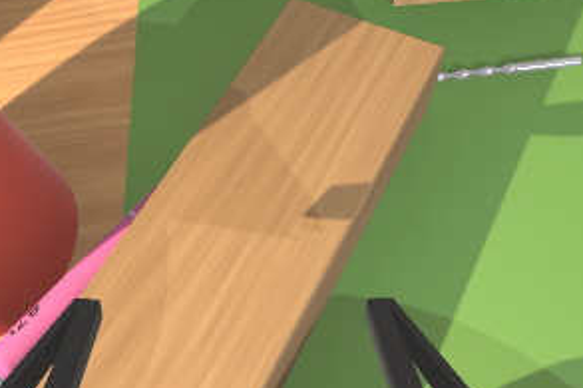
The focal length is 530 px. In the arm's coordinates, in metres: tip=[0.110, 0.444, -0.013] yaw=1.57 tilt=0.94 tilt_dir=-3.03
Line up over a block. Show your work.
Block: at (235, 269)
Spot straight below the gripper: (247, 327)
Gap right in the image ≈ -0.003 m
Gap up in the image ≈ 0.015 m
Image right, in the arm's axes = (cos(yaw), sin(yaw)) = (cos(1.57), sin(1.57)) = (0.001, 1.000)
Image up, in the arm's axes = (-sin(yaw), cos(yaw)) = (-1.000, 0.001)
Move = gap right × image right + gap up × image up = -0.003 × (0.001, 1.000) + 0.015 × (-1.000, 0.001) = (-0.015, -0.003) m
Target = tip + move = (0.110, 0.444) + (-0.015, -0.003) = (0.095, 0.441) m
Distance to move = √((-0.015)² + (-0.003)²) = 0.015 m
Lined up already (within 0.02 m)? 0.015 < 0.02, so yes
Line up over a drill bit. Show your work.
Drill bit: at (516, 68)
Spot straight below the gripper: (247, 327)
Gap right in the image ≈ 0.095 m
Gap up in the image ≈ 0.093 m
Image right, in the arm's axes = (cos(yaw), sin(yaw)) = (cos(1.57), sin(1.57)) = (0.001, 1.000)
Image up, in the arm's axes = (-sin(yaw), cos(yaw)) = (-1.000, 0.001)
Move = gap right × image right + gap up × image up = 0.095 × (0.001, 1.000) + 0.093 × (-1.000, 0.001) = (-0.093, 0.095) m
Target = tip + move = (0.110, 0.444) + (-0.093, 0.095) = (0.017, 0.539) m
Distance to move = √((-0.093)² + 0.095²) = 0.133 m
Lined up already (within 0.02 m)? 0.133 ≥ 0.02, so no
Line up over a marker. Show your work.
Marker: at (38, 319)
Spot straight below the gripper: (247, 327)
Gap right in the image ≈ -0.066 m
Gap up in the image ≈ 0.009 m
Image right, in the arm's axes = (cos(yaw), sin(yaw)) = (cos(1.57), sin(1.57)) = (0.001, 1.000)
Image up, in the arm's axes = (-sin(yaw), cos(yaw)) = (-1.000, 0.001)
Move = gap right × image right + gap up × image up = -0.066 × (0.001, 1.000) + 0.009 × (-1.000, 0.001) = (-0.009, -0.066) m
Target = tip + move = (0.110, 0.444) + (-0.009, -0.066) = (0.101, 0.378) m
Distance to move = √((-0.009)² + (-0.066)²) = 0.067 m
Lined up already (within 0.02 m)? 0.067 ≥ 0.02, so no
